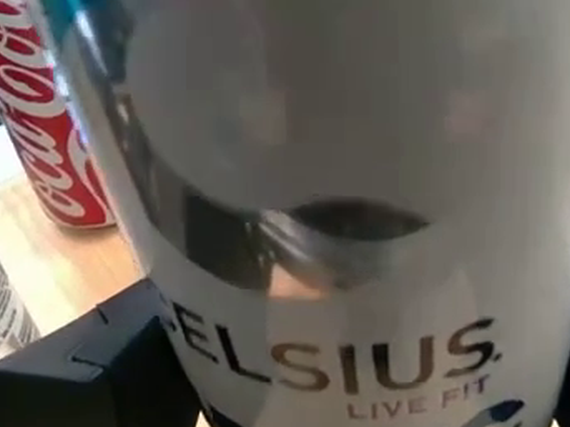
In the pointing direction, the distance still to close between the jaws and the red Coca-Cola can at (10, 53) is 4 inches.
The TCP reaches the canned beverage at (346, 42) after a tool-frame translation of 0 inches left, 2 inches up and 2 inches back.
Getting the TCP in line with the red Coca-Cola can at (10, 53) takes 5 inches left and 1 inch up.
